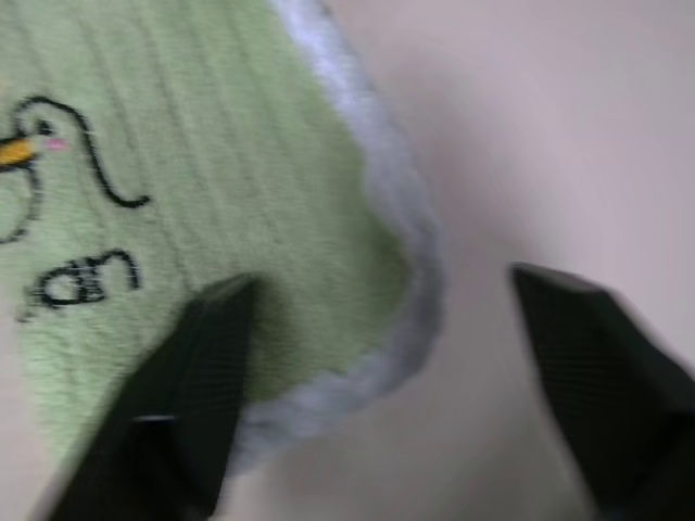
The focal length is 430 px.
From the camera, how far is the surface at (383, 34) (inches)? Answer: That's 5.4 in.
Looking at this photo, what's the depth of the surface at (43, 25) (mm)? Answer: Somewhere near 104 mm.
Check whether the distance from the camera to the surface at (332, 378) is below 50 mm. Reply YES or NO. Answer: NO.
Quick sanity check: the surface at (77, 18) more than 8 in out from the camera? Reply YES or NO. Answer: NO.
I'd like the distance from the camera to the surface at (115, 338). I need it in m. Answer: 0.094 m, roughly.
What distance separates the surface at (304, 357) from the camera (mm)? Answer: 102 mm, roughly.
